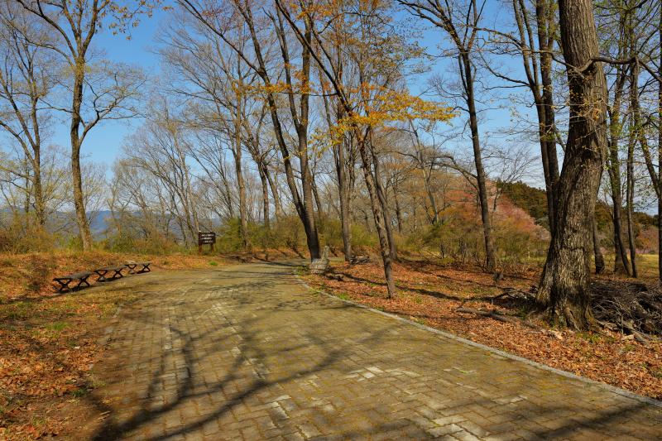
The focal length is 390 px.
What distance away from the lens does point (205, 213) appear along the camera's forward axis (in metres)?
52.3

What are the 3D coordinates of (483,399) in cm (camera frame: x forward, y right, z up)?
(397, 155, -181)

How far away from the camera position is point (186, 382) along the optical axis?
468 cm

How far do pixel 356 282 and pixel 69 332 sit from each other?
766 centimetres

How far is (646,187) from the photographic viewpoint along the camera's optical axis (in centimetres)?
1137

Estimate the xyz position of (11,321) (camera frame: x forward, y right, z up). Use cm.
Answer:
(729, -594, -188)

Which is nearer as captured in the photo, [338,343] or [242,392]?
[242,392]

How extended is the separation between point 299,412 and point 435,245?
1793 cm

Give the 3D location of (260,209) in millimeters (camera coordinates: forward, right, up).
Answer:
(56406, -10181, 1548)

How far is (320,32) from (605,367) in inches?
379

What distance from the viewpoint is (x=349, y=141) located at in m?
19.2

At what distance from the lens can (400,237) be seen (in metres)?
26.0

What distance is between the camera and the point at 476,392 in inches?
163

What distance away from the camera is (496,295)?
9.67 meters

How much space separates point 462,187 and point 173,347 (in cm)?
2989

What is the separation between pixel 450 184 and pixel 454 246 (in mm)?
16023

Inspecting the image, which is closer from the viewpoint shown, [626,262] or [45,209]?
[626,262]

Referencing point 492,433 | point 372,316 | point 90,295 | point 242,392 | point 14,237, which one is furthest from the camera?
point 14,237

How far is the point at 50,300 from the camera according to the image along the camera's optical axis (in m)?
9.89

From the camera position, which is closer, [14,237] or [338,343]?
[338,343]

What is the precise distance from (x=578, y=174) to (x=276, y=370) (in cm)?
587

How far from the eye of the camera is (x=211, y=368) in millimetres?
5117

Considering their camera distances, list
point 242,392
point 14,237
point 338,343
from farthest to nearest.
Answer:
1. point 14,237
2. point 338,343
3. point 242,392
